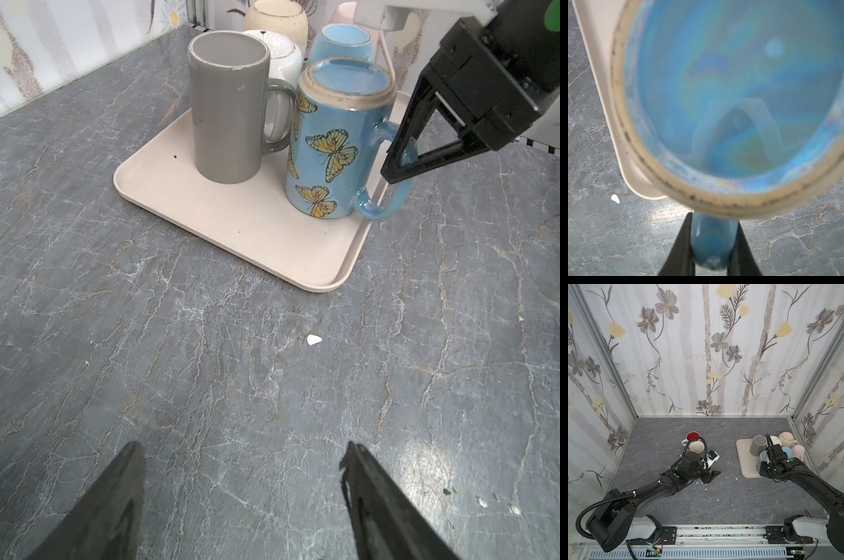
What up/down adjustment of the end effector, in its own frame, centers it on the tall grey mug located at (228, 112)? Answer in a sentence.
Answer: Go 8.5 cm up.
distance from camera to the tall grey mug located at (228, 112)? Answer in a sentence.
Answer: I'd say 29.6 cm.
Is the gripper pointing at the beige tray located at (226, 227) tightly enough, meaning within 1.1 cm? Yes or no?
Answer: no
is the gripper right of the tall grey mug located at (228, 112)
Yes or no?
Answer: yes
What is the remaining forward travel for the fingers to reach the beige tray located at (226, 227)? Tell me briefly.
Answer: 24.8 cm along the approach axis.
